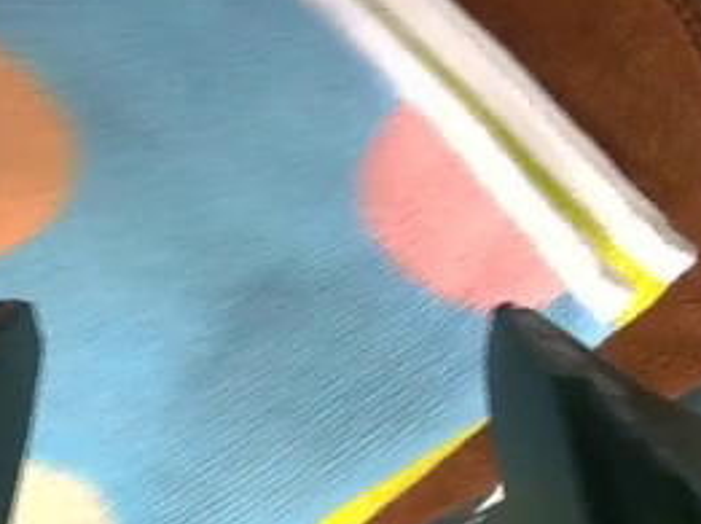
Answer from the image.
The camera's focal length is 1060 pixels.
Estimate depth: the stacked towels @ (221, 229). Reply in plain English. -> The distance from the camera to the stacked towels @ (221, 229) is 18.7 cm.
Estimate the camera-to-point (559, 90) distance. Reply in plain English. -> Point (559, 90) sits 20.5 cm from the camera.
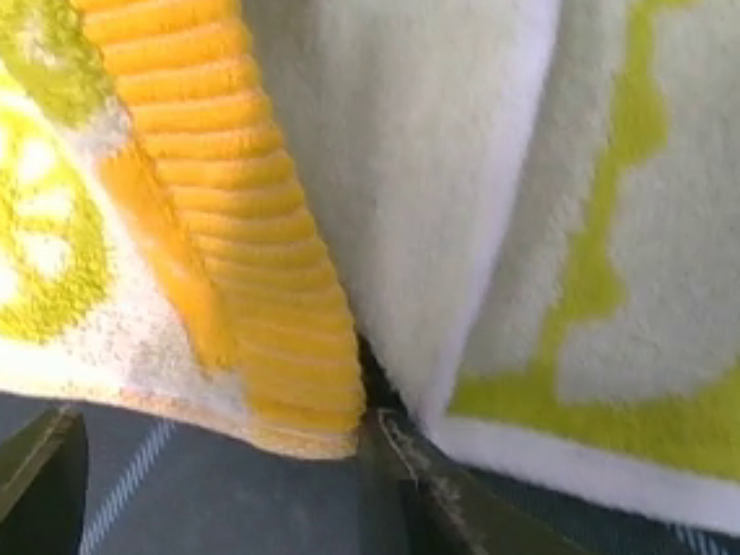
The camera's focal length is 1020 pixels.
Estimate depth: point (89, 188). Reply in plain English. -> The distance from the camera to point (89, 188) is 14.8 cm.
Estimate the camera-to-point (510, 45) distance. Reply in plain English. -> Point (510, 45) sits 11.8 cm from the camera.
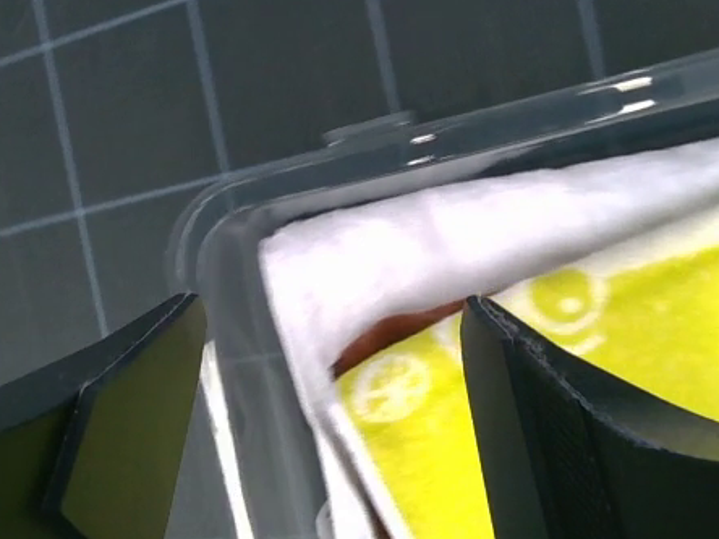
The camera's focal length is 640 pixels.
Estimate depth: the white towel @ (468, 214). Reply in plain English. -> The distance from the camera to the white towel @ (468, 214) is 30.1 cm.
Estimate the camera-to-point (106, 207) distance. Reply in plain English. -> Point (106, 207) sits 39.0 cm from the camera.
